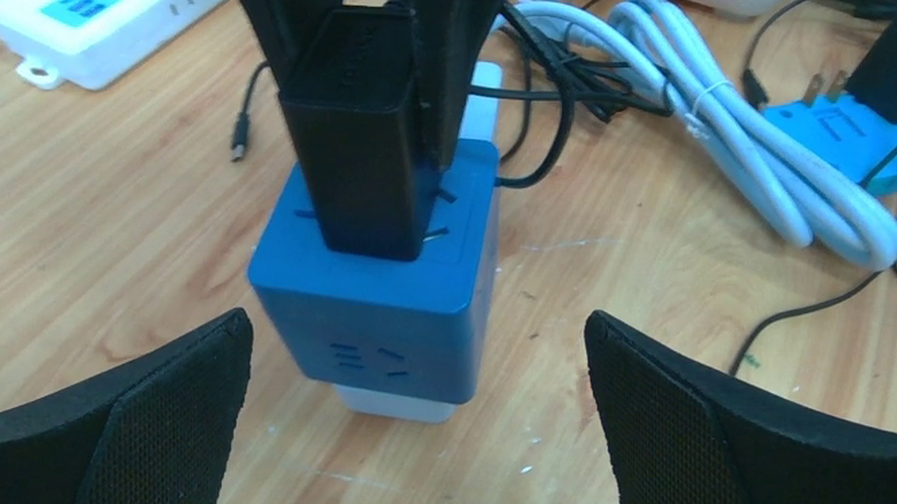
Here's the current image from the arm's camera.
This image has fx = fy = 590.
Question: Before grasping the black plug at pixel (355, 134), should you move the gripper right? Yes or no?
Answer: no

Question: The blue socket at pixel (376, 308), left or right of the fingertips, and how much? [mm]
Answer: left by 9 mm

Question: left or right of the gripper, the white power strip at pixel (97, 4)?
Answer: left

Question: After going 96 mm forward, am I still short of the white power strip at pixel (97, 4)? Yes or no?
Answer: yes

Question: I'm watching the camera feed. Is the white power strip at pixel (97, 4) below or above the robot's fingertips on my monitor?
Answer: above

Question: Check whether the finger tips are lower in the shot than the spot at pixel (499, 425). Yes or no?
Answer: no

